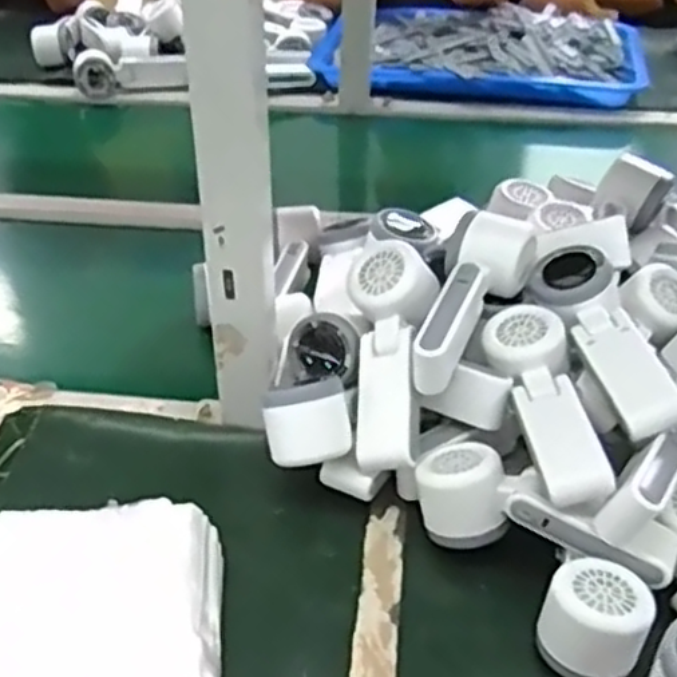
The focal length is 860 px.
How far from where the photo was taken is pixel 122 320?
249.9cm

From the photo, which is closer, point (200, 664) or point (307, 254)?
point (200, 664)

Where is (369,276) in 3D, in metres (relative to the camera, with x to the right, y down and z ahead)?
(0.022, -0.045, 0.630)

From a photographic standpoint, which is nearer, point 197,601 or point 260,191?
point 197,601

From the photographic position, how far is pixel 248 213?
569 millimetres

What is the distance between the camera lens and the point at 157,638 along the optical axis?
0.48m

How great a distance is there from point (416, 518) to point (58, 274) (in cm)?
202.5

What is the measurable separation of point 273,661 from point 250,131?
12.87 inches

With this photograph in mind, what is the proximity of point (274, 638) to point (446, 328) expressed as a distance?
0.753ft

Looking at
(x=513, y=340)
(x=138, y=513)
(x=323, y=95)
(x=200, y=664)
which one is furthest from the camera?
(x=323, y=95)

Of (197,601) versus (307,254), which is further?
(307,254)

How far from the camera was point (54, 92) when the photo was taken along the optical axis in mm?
1280

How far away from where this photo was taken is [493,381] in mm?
602

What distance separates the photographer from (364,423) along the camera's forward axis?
1.958 feet

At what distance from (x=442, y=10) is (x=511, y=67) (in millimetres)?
261

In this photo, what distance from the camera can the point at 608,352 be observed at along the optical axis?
599 millimetres

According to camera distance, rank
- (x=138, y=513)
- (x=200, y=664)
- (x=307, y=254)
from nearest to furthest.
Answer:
(x=200, y=664)
(x=138, y=513)
(x=307, y=254)

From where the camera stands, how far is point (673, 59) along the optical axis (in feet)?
4.55

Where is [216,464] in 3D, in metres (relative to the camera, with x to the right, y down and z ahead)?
(-0.091, 0.094, 0.633)

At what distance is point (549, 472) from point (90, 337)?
2.17 metres

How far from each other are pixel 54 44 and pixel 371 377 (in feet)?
3.29

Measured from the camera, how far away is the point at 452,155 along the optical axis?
150.2cm

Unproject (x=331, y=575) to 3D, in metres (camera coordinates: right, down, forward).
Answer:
(-0.005, 0.159, 0.570)
